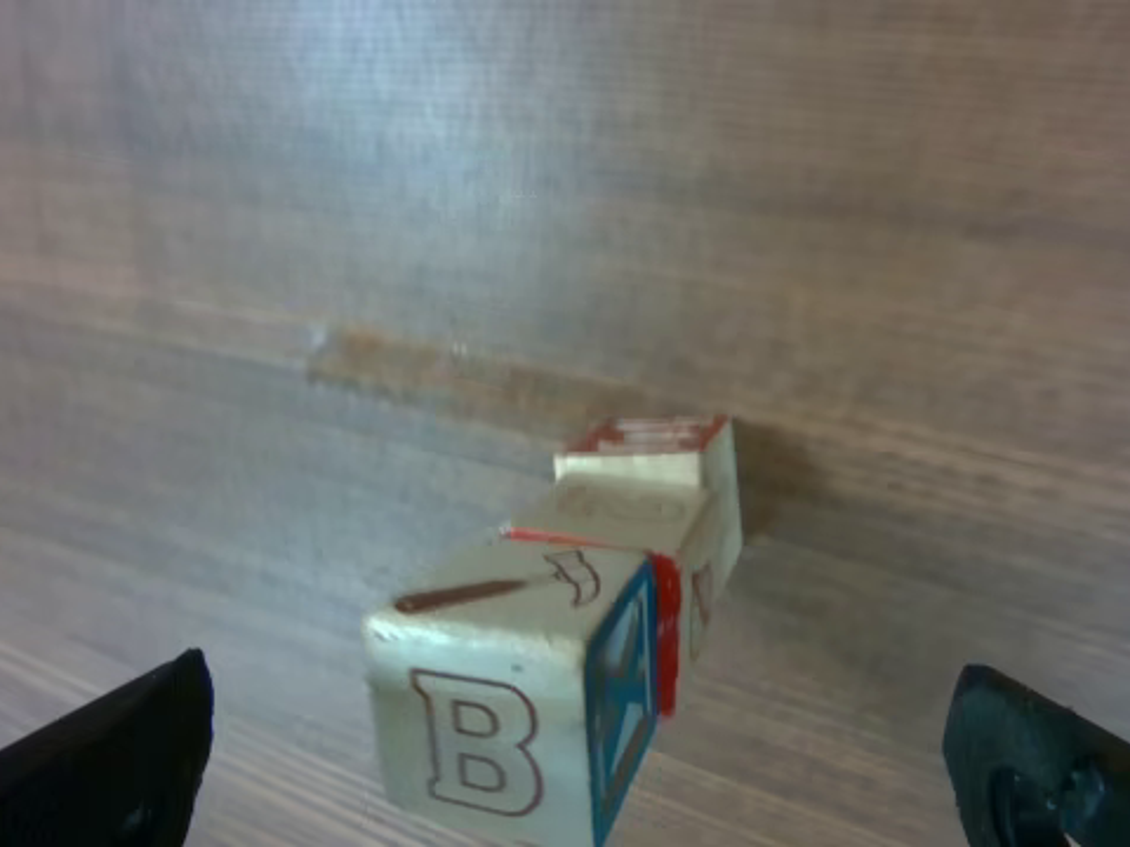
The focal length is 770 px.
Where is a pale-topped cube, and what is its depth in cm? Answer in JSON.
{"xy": [509, 648], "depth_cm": 9.0}
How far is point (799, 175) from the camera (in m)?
0.150
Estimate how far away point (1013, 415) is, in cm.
14.6
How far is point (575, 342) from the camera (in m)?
0.175
